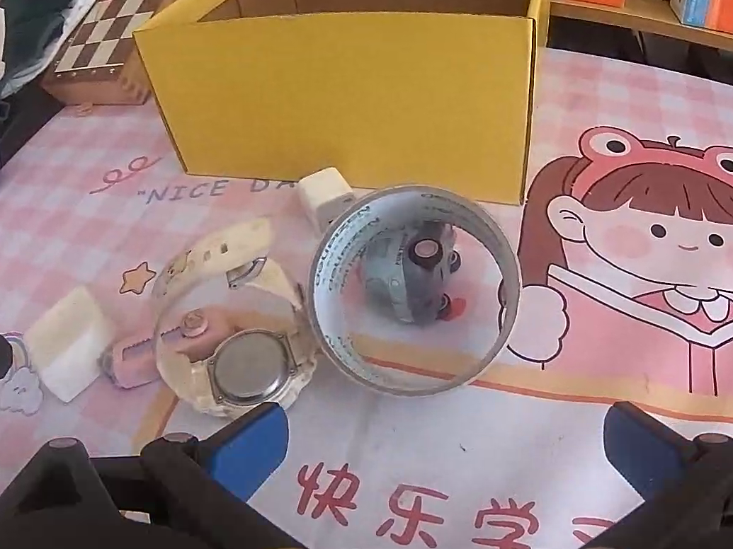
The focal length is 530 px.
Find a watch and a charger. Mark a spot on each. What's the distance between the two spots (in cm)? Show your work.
Watch: pixel (240, 349), depth ≈ 22.8 cm
Charger: pixel (322, 190), depth ≈ 28.4 cm
Difference across the image ≈ 8.6 cm
Depth difference = 28.4 − 22.8 = 5.6 cm
Total distance = √(difference across the image² + depth difference²) = √(8.6² + 5.6²) = 10.3 cm
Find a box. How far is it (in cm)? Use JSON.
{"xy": [347, 95], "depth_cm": 26.7}
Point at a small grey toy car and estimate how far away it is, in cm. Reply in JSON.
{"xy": [416, 272], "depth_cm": 22.6}
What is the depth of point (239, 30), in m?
0.242
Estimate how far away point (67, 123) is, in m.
0.420
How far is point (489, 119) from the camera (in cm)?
26.4
